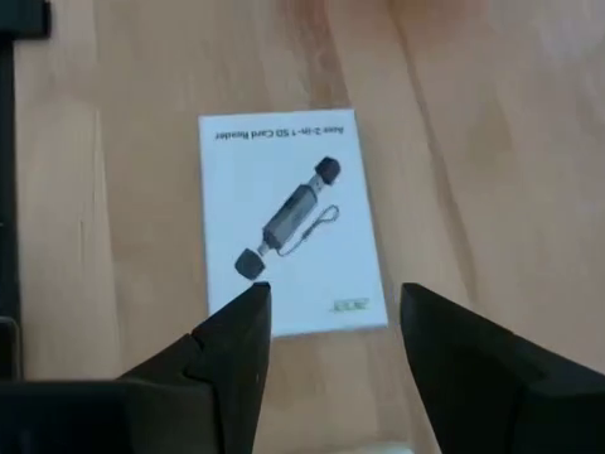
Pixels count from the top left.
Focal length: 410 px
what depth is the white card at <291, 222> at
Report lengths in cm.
That's 20.7 centimeters.
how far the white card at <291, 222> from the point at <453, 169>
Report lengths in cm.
approx 10.6 centimeters
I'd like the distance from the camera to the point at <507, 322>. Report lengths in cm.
About 22.2 centimeters.
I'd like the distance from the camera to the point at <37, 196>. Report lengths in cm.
The camera is 21.0 centimeters from the point at <37, 196>.
